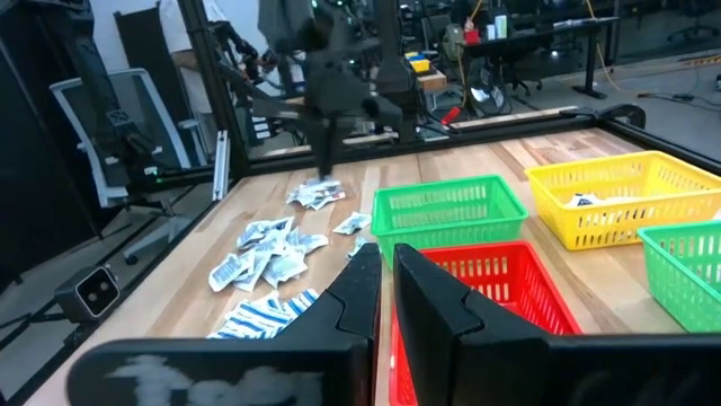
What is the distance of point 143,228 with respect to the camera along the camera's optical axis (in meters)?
2.66

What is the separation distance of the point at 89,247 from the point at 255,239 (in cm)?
270.2

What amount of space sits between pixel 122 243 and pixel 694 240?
9.627 ft

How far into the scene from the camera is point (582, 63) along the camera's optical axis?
429.3 cm

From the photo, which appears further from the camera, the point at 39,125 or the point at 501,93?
the point at 501,93

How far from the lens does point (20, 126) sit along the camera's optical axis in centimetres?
224.2

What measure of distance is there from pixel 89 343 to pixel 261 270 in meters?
0.18

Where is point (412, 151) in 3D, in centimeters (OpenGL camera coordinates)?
(11.0, 10.5, -74.4)

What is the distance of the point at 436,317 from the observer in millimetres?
71

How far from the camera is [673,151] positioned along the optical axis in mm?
513

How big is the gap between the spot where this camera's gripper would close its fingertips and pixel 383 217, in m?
0.33

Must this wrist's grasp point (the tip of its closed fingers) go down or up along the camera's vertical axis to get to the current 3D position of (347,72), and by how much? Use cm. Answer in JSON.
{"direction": "up", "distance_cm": 16.3}

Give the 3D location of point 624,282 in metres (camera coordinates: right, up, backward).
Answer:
(0.235, -0.070, -0.320)

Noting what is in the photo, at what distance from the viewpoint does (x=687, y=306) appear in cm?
25.7

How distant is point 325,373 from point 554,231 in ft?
1.40

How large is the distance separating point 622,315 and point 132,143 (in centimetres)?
86.6

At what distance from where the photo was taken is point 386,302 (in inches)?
13.75

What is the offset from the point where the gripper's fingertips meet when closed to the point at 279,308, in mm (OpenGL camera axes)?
(-87, -84, -246)

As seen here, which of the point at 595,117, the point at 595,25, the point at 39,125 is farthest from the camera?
the point at 595,25

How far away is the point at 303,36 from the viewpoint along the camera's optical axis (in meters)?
0.38

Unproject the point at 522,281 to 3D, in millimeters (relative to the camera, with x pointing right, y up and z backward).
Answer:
(136, -65, -302)

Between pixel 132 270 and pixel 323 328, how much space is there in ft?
8.04

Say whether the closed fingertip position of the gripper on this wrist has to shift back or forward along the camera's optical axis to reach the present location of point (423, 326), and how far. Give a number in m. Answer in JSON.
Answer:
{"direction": "back", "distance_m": 0.030}

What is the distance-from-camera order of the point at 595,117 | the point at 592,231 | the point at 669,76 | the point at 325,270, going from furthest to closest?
the point at 669,76
the point at 595,117
the point at 325,270
the point at 592,231

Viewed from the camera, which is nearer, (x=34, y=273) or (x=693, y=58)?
(x=34, y=273)

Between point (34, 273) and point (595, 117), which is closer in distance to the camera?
point (595, 117)

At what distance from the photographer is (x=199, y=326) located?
1.188 feet
